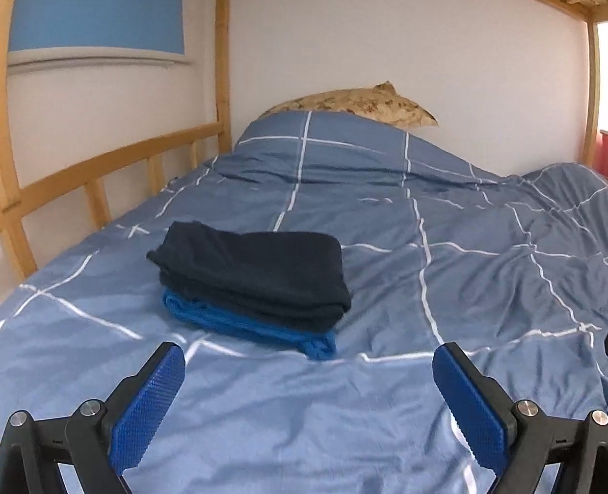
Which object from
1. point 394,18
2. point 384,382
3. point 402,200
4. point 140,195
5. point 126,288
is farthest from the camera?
point 394,18

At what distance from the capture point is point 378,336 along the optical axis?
38.0 cm

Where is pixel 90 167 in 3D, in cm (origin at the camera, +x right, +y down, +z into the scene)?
(-53.3, -20.4, 60.0)

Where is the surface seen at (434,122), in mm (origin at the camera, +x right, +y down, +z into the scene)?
(432, -420, 886)

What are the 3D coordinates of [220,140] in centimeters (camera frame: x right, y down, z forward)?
(-39.8, -50.9, 133.5)

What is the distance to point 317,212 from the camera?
697 mm

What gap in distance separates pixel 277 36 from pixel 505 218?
46.29 inches

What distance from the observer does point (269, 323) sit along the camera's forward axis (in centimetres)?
35.2

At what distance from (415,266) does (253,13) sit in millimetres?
1321

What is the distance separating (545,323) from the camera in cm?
37.4

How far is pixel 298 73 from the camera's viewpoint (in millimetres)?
1184

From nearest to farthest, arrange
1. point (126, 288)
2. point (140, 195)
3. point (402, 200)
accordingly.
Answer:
point (126, 288) → point (402, 200) → point (140, 195)

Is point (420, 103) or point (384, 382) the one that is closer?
point (384, 382)

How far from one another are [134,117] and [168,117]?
20.6cm

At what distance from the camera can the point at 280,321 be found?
35.0 centimetres

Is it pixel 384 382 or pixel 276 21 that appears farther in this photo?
pixel 276 21

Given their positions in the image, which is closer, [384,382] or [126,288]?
[384,382]

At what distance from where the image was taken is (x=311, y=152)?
86.7 cm

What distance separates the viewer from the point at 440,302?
1.474 feet

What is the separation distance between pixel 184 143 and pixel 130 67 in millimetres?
365

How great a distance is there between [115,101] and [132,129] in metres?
0.128

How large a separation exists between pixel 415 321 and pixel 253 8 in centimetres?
143.9

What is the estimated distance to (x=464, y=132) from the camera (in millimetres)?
1130
